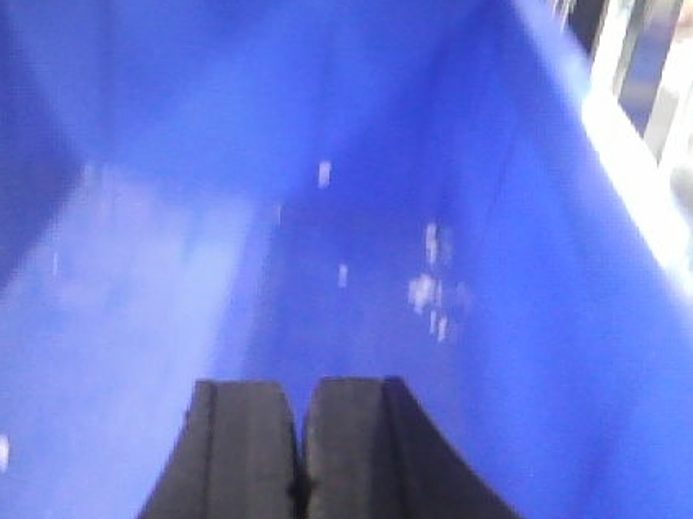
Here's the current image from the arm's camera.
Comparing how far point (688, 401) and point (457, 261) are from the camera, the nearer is point (688, 401).
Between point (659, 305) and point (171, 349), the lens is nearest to point (659, 305).
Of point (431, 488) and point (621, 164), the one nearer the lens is point (431, 488).
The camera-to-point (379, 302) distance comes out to 46.6 cm.
